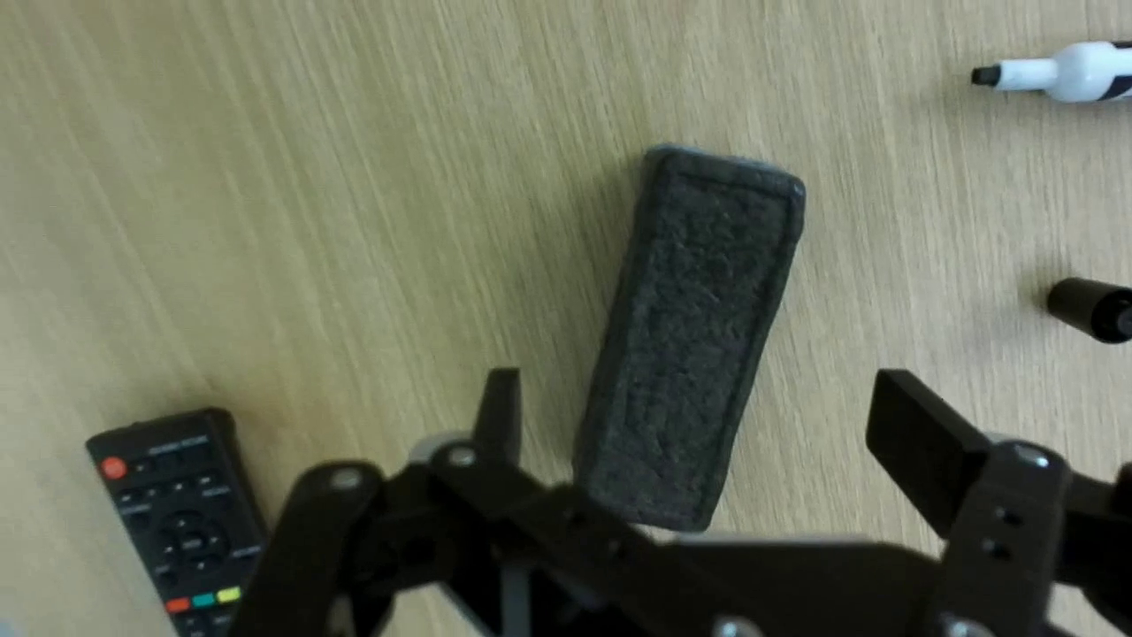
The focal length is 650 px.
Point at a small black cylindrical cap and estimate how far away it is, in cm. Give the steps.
Location: (1087, 309)
Edges: (1085, 333), (1096, 281)
Size in pixels = √((1096 − 1085)² + (333 − 281)²) = 53 px
Physical size ≈ 1.8 cm
Depth = focal length × physical size / size in pixels = 650 × 1.8 / 53 = 22.1 cm
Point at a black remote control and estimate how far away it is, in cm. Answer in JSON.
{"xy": [187, 539], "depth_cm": 25.1}
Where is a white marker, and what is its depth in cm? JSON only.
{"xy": [1074, 72], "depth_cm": 19.3}
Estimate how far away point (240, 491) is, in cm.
24.9
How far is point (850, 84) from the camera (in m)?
0.212
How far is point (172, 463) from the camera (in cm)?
24.6
